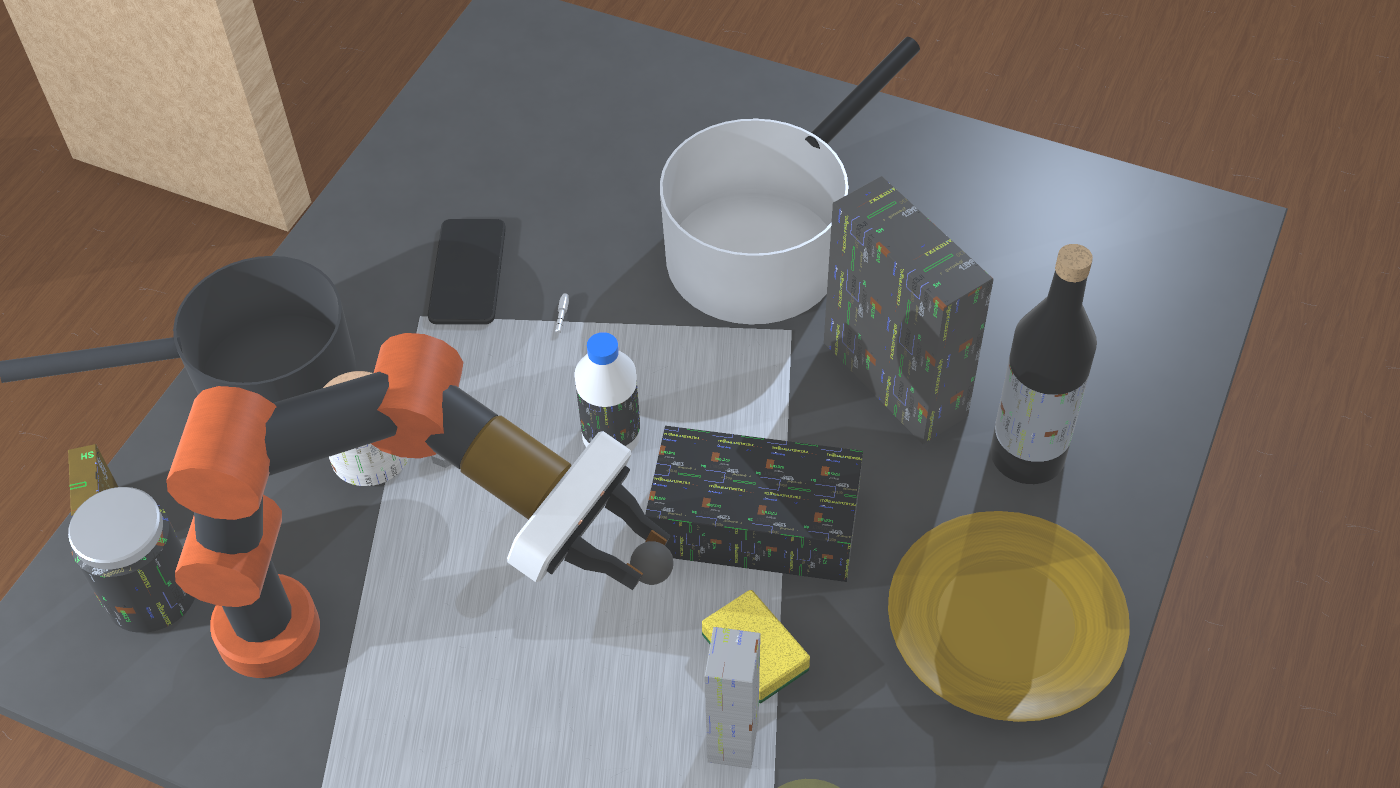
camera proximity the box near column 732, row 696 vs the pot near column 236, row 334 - the box
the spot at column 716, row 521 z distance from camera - 159 centimetres
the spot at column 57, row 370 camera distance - 167 centimetres
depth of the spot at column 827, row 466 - 163 centimetres
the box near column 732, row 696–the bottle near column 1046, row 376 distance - 42 centimetres
